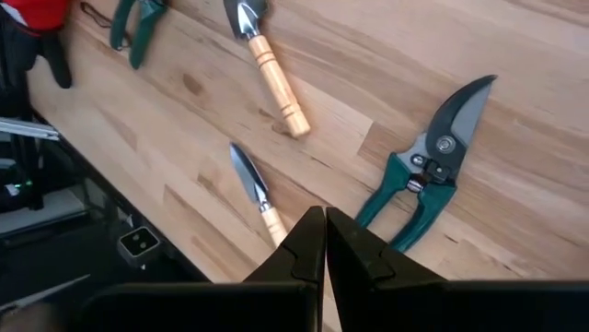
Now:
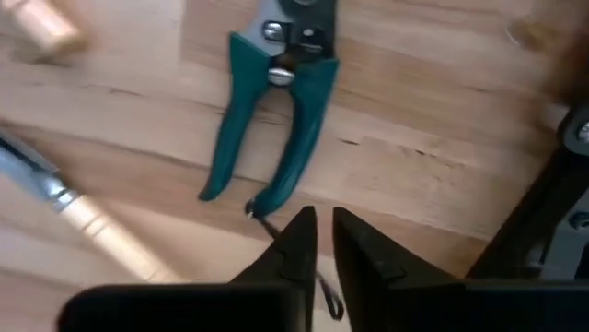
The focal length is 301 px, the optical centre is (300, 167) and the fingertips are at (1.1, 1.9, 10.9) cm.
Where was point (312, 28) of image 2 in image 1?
[442, 167]
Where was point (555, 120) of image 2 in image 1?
out of view
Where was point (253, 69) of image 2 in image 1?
[399, 176]
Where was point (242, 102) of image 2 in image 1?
[386, 191]
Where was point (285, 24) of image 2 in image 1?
[427, 159]
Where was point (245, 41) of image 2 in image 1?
[398, 160]
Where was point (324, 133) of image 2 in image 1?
[434, 226]
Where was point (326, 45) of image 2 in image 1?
[449, 179]
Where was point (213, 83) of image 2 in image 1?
[372, 173]
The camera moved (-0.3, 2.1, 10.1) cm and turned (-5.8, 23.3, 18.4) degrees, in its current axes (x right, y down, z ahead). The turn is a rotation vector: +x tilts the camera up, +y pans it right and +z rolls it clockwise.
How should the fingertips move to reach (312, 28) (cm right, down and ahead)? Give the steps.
In image 1: (442, 167)
Lens distortion: small
With the camera's turn undone = (442, 167) rotated by (5.8, -23.3, -18.4) degrees = (302, 115)
Disparity in y = 115 - 28 = 87 px
Pixels from centre = 115 - 167 = -52 px
Depth = (focal length * move down - pixels from centre * move ahead) / disparity = (301 * 2.1 - (-52) * 10.1) / 87 = (632.1 - (-525.2)) / 87 = 1157.3 / 87 = 13.3 cm
Right of the camera = (x - centre x) * depth / focal length = (312 - 300) * 13.3 / 301 = 0.5 cm
Down from the camera = (y - centre y) * depth / focal length = (28 - 167) * 13.3 / 301 = -6.1 cm
From the fingertips = (right, down, depth) - fingertips = (0.5, -6.1, 13.3) - (1.1, 1.9, 10.9) = (-0.6, -8.0, 2.4) cm
Between the fingers? no
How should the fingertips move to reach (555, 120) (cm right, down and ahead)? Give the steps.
In image 1: out of view, so can't triangulate
Estimated depth ~ 15.6 cm
Right of the camera ~ 13.4 cm
Down from the camera ~ -2.5 cm
From the fingertips = (right, down, depth) - fingertips = (13.4, -2.5, 15.6) - (1.1, 1.9, 10.9) = (12.3, -4.4, 4.7) cm
Between the fingers? no
